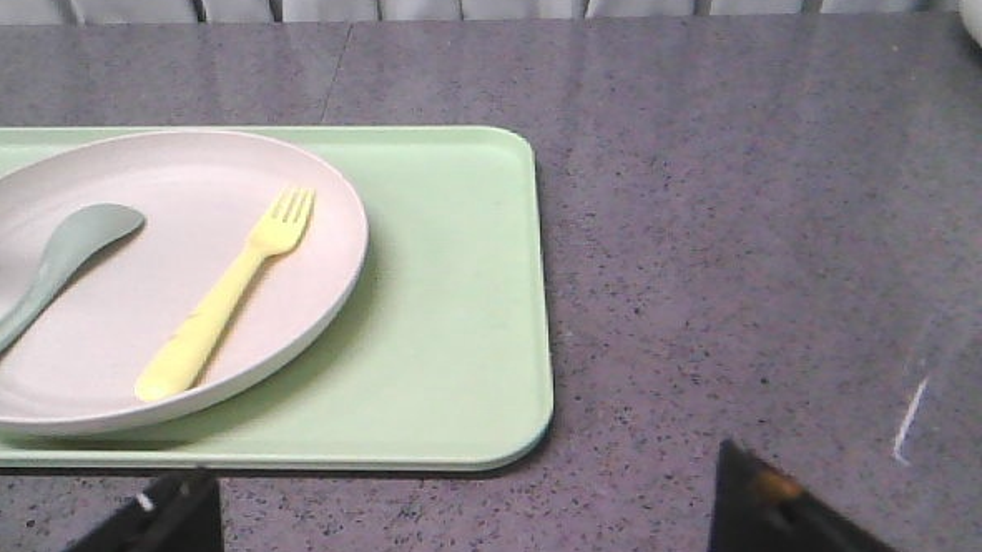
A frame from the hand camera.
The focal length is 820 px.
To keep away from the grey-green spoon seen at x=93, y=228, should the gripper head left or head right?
right

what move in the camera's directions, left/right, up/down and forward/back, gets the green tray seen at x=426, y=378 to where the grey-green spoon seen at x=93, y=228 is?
left by 17.3 cm, up by 7.2 cm and forward by 6.5 cm

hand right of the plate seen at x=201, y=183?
yes

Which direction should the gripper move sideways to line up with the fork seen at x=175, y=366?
left

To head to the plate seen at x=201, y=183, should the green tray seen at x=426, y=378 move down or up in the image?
up

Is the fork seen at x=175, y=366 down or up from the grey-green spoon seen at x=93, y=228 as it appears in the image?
down

